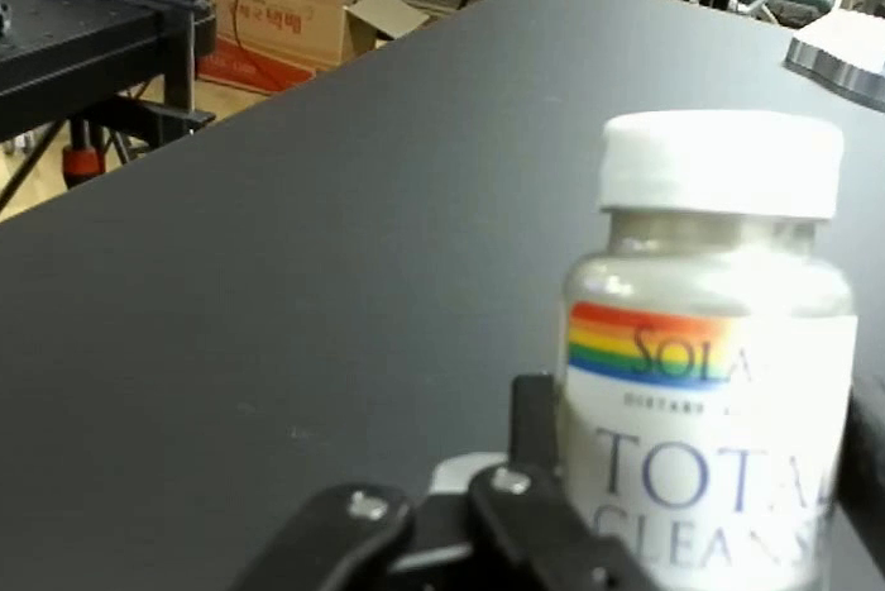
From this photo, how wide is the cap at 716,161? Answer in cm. 1.6 centimetres
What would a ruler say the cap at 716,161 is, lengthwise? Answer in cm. 3.7 centimetres
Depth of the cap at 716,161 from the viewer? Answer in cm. 13.9 centimetres
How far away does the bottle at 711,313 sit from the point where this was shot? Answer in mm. 136 millimetres
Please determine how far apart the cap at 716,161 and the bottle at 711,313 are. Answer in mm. 23 millimetres
